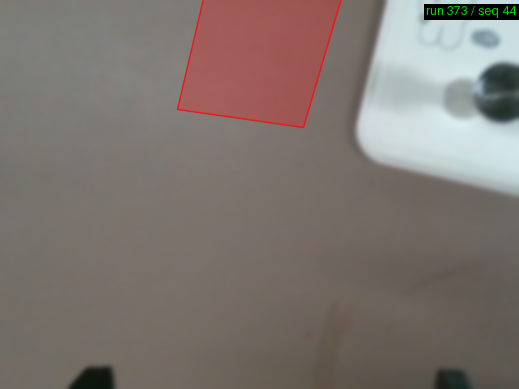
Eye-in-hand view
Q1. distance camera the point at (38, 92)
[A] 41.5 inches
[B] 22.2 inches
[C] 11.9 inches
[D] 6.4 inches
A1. B

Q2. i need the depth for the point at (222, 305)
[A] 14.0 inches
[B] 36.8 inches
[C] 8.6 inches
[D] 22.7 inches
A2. D

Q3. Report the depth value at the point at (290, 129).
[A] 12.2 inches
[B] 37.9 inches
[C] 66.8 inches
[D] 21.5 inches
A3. D

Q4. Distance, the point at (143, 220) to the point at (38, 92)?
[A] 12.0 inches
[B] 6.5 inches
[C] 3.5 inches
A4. B

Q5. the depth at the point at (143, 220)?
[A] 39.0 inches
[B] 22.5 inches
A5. B

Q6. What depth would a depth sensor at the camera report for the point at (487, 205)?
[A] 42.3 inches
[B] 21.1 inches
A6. B

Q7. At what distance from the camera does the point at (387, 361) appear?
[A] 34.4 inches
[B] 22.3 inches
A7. B

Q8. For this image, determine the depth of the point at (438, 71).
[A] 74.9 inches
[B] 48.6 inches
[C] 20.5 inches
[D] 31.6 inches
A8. C

